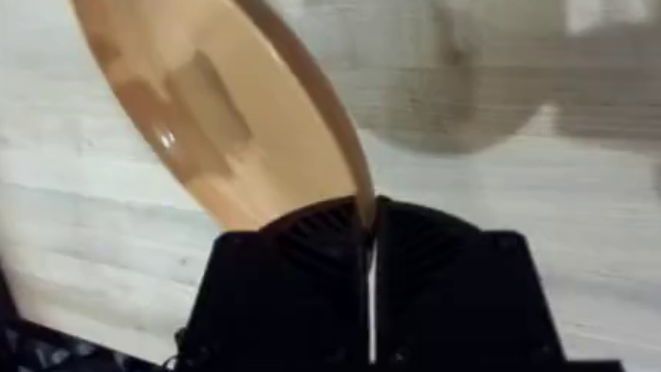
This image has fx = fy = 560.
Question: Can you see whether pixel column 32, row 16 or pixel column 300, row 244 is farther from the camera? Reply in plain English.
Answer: Pixel column 32, row 16 is further.

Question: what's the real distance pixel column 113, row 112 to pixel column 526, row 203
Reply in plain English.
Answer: Somewhere around 410mm.

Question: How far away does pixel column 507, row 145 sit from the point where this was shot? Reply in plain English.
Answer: About 362mm.

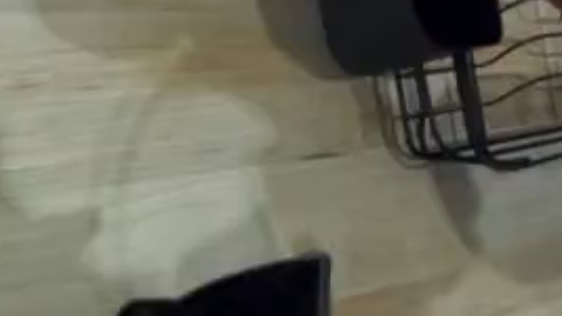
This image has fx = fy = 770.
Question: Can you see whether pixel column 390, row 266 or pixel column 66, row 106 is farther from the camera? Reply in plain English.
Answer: Pixel column 390, row 266 is further.

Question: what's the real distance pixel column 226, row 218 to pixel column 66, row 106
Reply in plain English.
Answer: Somewhere around 106mm.

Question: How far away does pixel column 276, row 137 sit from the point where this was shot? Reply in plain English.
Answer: About 465mm.

